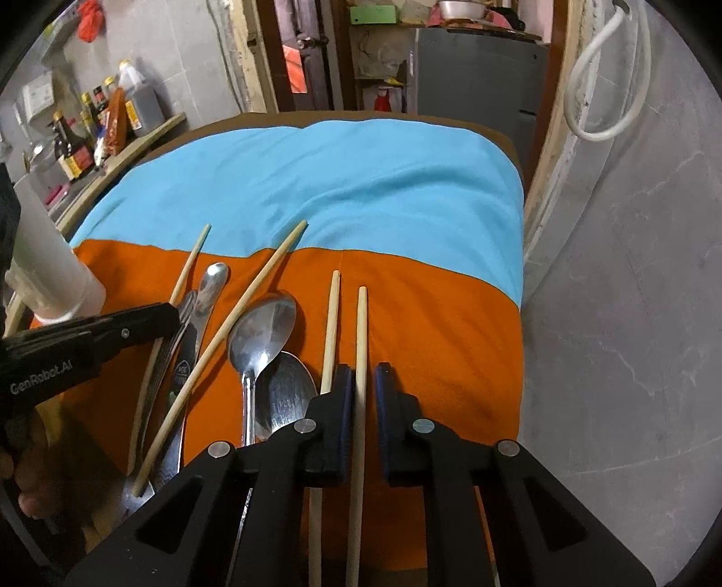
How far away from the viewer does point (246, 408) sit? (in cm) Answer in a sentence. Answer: Point (246, 408) sits 10.9 cm from the camera.
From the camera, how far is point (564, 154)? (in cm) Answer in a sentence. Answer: From the viewpoint of this photo, point (564, 154) is 43.1 cm away.
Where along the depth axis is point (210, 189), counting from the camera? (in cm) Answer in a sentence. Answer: The depth of point (210, 189) is 20.4 cm.
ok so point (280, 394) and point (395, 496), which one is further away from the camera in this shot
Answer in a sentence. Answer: Out of point (280, 394) and point (395, 496), the one further from the camera is point (280, 394).
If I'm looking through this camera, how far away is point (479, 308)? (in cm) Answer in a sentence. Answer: The estimated depth of point (479, 308) from the camera is 14.0 cm.
